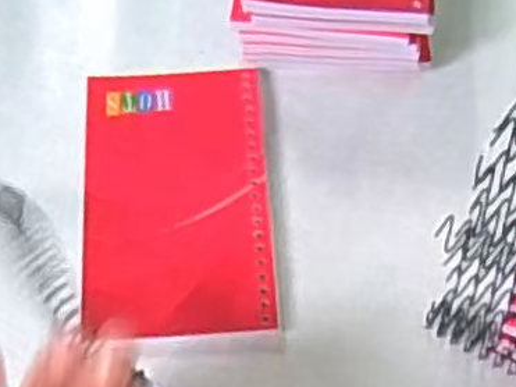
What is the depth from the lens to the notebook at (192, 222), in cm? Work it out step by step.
Edges: (180, 72), (180, 339)
Actual size across the line of sight ~ 11.6 cm
Apparent size = 339 - 72 = 267 px
Focal length ~ 900 px
Depth = focal length * actual size / apparent size = 900 * 11.6 / 267 = 39.1 cm
